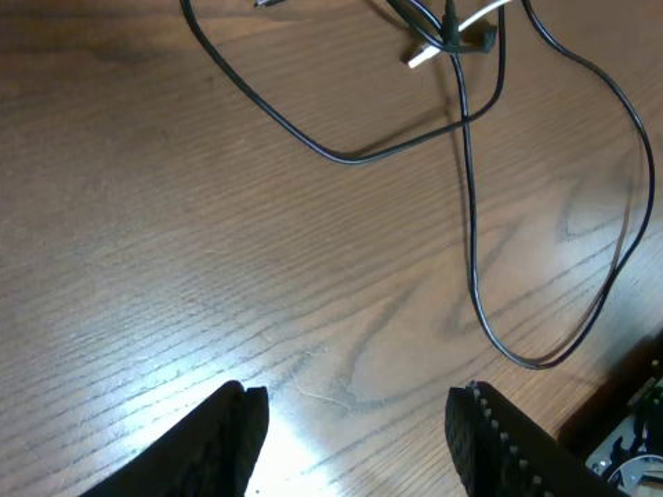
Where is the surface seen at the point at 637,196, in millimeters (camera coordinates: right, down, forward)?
(298, -51, 417)

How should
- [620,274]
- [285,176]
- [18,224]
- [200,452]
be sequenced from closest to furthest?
1. [200,452]
2. [18,224]
3. [285,176]
4. [620,274]

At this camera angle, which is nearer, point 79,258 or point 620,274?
point 79,258

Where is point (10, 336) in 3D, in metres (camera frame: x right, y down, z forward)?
(-0.145, 0.040, 0.210)

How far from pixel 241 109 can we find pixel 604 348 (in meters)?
0.38

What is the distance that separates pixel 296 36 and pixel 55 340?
0.20 m

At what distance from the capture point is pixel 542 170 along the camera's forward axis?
357 mm

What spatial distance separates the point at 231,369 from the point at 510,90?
284mm

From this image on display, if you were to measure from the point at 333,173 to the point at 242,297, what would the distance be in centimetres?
9.2

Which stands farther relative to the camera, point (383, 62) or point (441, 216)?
point (441, 216)

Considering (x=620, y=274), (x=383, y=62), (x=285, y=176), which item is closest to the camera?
(x=285, y=176)

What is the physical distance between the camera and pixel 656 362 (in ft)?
1.40

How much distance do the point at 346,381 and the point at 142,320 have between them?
0.13m

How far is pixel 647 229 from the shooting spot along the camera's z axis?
42.7 centimetres

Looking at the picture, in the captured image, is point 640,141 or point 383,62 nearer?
point 383,62

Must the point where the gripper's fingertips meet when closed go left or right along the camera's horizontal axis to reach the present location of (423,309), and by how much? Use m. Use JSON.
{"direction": "right", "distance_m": 0.060}

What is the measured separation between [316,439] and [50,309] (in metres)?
0.17

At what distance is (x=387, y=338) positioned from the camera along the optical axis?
29.8 cm

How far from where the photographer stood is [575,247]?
37.8cm

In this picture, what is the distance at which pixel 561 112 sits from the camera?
0.36 meters

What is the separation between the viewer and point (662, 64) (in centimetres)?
42.6

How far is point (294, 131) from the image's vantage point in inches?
10.33

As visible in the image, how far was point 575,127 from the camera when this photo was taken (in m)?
0.37

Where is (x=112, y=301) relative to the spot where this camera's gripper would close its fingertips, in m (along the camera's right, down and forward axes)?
(-0.112, -0.008, 0.132)

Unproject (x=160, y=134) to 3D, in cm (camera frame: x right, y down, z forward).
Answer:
(-8.6, -5.8, 23.4)

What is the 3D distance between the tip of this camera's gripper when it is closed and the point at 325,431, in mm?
203

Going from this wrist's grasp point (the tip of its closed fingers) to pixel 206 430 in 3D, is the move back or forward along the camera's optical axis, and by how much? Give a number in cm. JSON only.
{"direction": "back", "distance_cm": 2.1}
